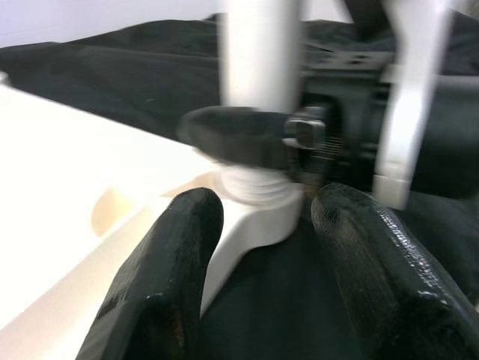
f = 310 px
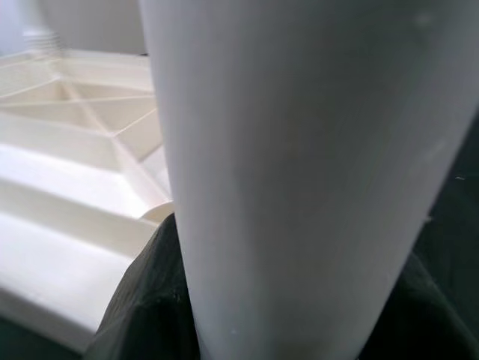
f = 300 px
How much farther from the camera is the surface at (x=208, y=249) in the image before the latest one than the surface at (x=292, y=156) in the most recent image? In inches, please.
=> 1.4
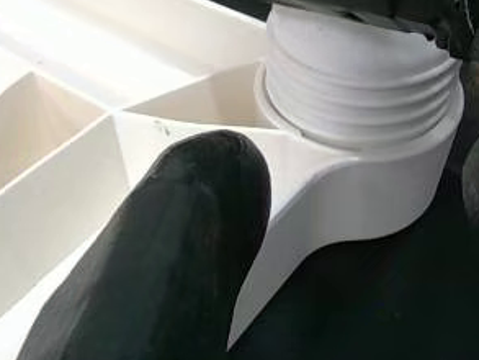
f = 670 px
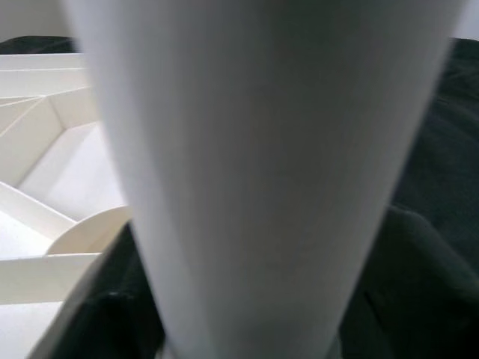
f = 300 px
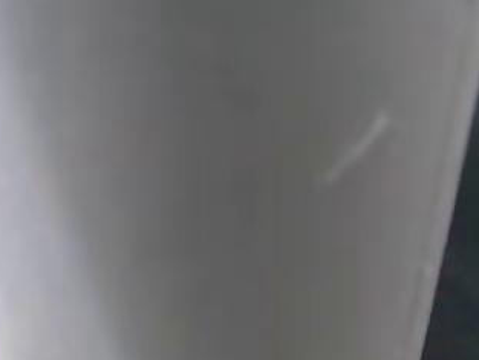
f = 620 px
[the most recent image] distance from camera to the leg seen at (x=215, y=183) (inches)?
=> 1.8
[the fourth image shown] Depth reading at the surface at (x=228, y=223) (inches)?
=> 2.0
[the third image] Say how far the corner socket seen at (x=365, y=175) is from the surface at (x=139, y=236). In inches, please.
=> 4.4
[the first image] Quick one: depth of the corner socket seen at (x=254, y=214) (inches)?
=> 6.7
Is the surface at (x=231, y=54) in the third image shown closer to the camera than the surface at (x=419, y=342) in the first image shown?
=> Nope.
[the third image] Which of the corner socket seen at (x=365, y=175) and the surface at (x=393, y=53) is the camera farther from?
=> corner socket seen at (x=365, y=175)
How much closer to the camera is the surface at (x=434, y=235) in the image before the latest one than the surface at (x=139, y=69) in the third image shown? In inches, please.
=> 6.0
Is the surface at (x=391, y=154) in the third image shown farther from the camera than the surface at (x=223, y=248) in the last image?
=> Yep.
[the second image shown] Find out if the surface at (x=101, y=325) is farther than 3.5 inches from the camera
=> Nope.
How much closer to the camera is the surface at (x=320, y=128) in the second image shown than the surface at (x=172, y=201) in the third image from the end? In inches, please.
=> 1.3
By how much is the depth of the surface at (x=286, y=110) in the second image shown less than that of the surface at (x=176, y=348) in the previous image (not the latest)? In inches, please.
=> 0.9
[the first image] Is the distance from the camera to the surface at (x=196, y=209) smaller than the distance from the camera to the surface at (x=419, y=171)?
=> Yep.
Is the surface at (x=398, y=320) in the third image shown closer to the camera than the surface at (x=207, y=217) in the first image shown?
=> Nope.
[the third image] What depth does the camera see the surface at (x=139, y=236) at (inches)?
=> 2.8
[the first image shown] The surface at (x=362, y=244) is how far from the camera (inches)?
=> 2.7
